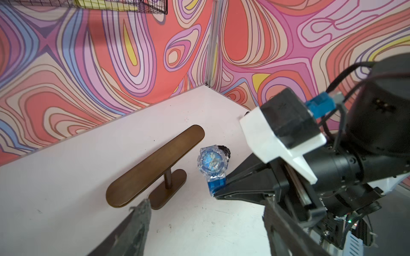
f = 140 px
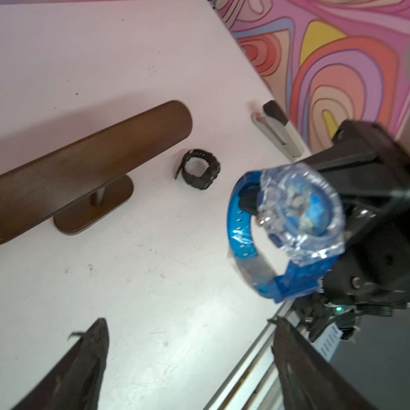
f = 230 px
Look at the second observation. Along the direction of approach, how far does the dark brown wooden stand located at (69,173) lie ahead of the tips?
The axial distance from the jaws to the dark brown wooden stand located at (69,173) is 5.3 inches.
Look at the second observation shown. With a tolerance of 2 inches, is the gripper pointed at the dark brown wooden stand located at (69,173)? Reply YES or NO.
NO
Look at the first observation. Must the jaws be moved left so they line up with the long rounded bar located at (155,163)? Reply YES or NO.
YES
